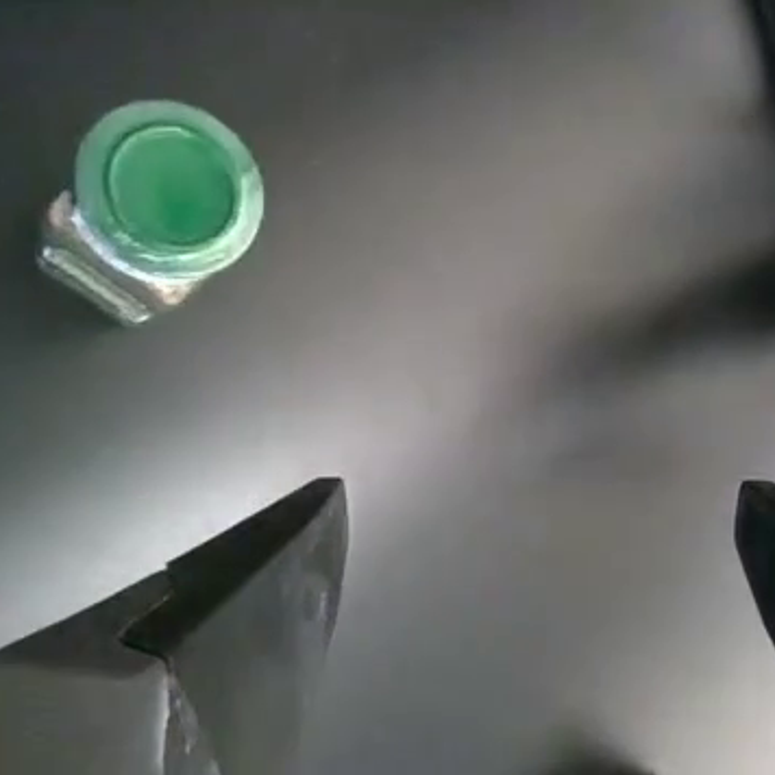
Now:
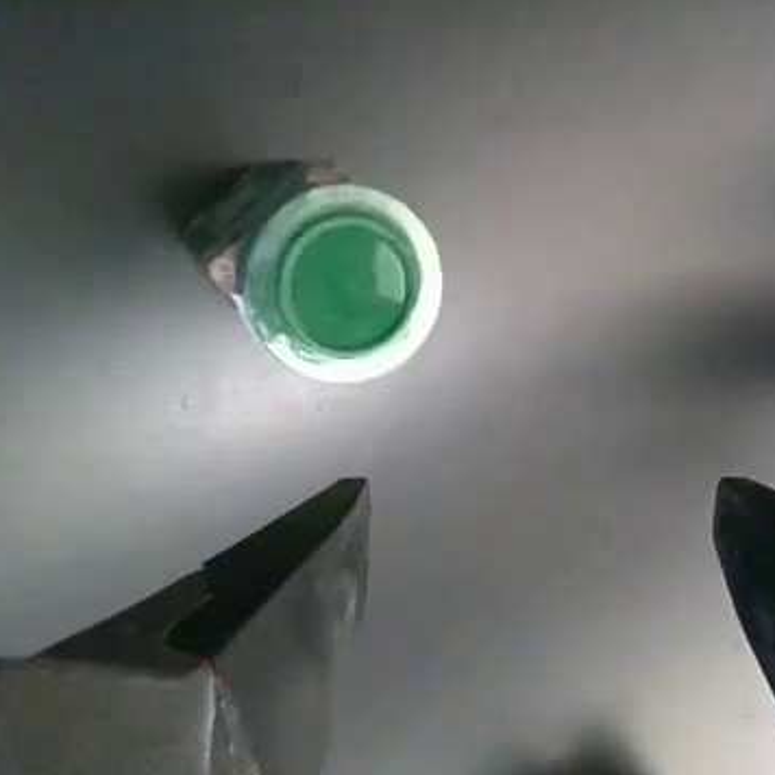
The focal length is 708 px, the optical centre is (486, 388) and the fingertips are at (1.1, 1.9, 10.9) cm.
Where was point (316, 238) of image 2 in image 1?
[135, 146]
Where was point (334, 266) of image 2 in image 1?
[156, 171]
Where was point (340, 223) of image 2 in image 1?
[156, 131]
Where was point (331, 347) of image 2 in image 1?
[165, 241]
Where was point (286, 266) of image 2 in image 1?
[111, 174]
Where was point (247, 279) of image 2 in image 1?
[77, 189]
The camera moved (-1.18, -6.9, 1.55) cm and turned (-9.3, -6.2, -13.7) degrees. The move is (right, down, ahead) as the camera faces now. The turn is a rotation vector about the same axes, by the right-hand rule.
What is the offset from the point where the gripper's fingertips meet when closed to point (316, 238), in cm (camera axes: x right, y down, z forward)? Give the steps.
In image 1: (135, 146)
Lens distortion: small
Without the rotation = (135, 146) rotated by (9.3, 6.2, 13.7) degrees = (284, -49)
Parallax in y = -49 - 238 = -287 px
Pixels from centre = -49 - 388 = -437 px
Depth = (focal length * move down - pixels from centre * move ahead) / parallax = (708 * (-6.9) - (-437) * 1.55) / (-287) = (-4885.2 - (-677.35)) / (-287) = -4207.85 / (-287) = 14.7 cm
Right of the camera = (x - centre x) * depth / focal length = (316 - 486) * 14.7 / 708 = -3.5 cm
Down from the camera = (y - centre y) * depth / focal length = (238 - 388) * 14.7 / 708 = -3.1 cm
Offset = (right, down, depth) - fingertips = (-3.5, -3.1, 14.7) - (1.1, 1.9, 10.9) = (-4.6, -5.0, 3.8) cm
Would the fingertips close on that exact spot? no
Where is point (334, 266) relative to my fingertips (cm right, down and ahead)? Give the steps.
In image 1: (156, 171)
Lens distortion: small
Without the rotation = (156, 171) rotated by (9.3, 6.2, 13.7) degrees = (300, -17)
Parallax in y = -17 - 266 = -283 px
Pixels from centre = -17 - 388 = -405 px
Depth = (focal length * move down - pixels from centre * move ahead) / parallax = (708 * (-6.9) - (-405) * 1.55) / (-283) = (-4885.2 - (-627.75)) / (-283) = -4257.45 / (-283) = 15.0 cm
Right of the camera = (x - centre x) * depth / focal length = (334 - 486) * 15.0 / 708 = -3.2 cm
Down from the camera = (y - centre y) * depth / focal length = (266 - 388) * 15.0 / 708 = -2.6 cm
Offset = (right, down, depth) - fingertips = (-3.2, -2.6, 15.0) - (1.1, 1.9, 10.9) = (-4.3, -4.5, 4.1) cm
Would the fingertips close on that exact spot? no
